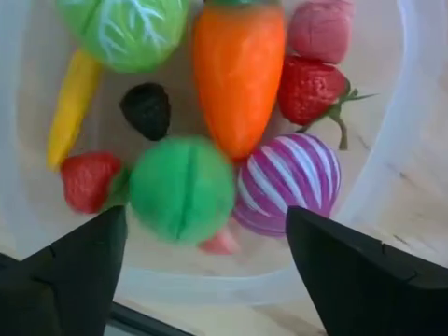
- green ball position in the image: (181, 189)
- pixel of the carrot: (236, 70)
